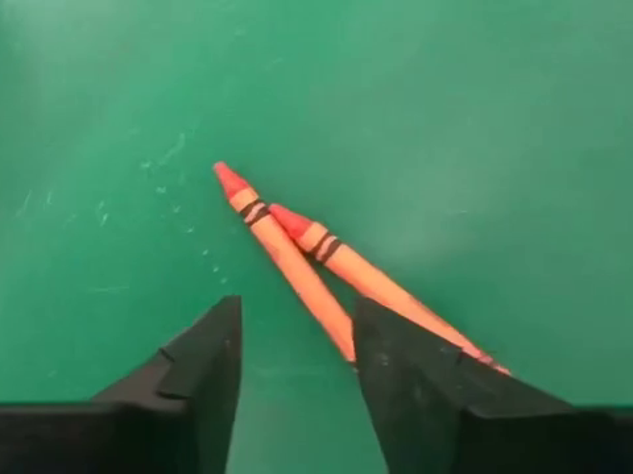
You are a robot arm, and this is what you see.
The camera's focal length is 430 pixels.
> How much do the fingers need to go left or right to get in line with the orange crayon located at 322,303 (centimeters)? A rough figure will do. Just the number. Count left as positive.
-1
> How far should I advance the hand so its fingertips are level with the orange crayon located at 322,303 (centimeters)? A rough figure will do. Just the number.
3
